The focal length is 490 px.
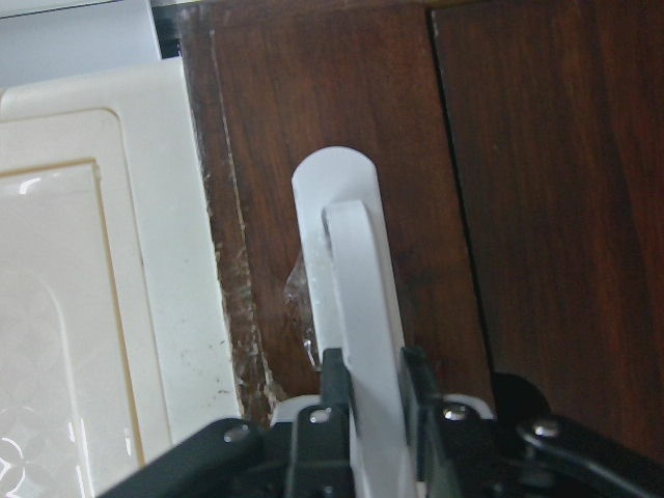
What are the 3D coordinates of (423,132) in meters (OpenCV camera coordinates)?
(0.031, -0.043, 0.183)

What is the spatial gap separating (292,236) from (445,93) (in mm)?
79

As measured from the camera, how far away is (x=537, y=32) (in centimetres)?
18.5

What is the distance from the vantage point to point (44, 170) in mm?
183

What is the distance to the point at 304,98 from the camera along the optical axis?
7.13 inches

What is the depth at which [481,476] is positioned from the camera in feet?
0.263

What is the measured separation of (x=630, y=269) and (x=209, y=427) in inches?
6.34

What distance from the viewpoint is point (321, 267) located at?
0.552 feet

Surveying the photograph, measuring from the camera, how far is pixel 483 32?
0.185m

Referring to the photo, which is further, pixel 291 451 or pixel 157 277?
pixel 157 277

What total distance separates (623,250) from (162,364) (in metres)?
0.179

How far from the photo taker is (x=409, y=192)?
182mm

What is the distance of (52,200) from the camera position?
7.20 inches

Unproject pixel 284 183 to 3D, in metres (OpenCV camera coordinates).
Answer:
(-0.021, -0.024, 0.180)

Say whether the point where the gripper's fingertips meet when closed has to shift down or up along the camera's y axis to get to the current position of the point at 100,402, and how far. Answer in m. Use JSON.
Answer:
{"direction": "down", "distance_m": 0.019}

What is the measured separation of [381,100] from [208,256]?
8.8 centimetres

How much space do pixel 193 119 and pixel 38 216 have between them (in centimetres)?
6.9

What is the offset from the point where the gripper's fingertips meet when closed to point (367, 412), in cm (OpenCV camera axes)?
(-0.3, 1.0, -1.8)

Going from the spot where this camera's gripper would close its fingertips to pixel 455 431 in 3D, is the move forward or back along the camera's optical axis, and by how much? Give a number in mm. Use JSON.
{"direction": "back", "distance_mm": 57}

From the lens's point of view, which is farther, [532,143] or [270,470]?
[532,143]

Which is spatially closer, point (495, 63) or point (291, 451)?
point (291, 451)

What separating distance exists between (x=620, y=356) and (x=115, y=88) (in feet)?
0.710

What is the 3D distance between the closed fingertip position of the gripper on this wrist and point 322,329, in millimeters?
22

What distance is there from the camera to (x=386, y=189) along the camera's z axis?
0.181 metres

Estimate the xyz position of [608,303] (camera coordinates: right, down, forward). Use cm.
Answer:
(10.1, 2.1, 18.2)
